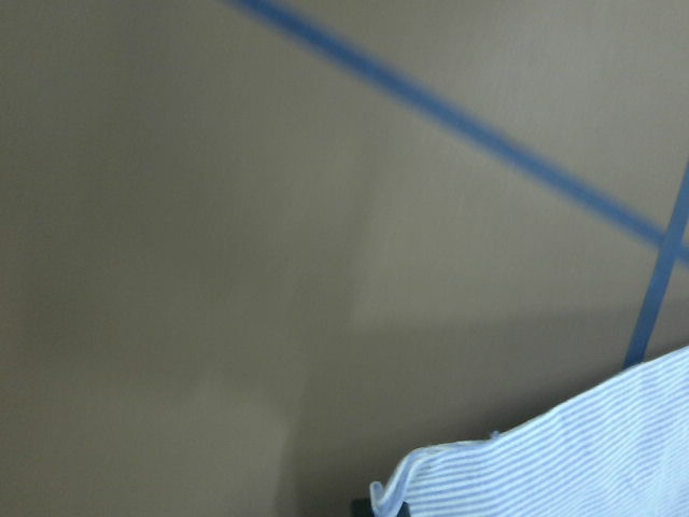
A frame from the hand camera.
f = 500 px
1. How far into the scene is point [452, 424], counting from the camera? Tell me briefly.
Maybe 21.0 cm.
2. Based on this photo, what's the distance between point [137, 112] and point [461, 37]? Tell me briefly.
About 14.2 cm.
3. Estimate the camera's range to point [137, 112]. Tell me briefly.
19.2 cm.
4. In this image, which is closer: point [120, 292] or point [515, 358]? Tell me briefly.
Point [120, 292] is in front.
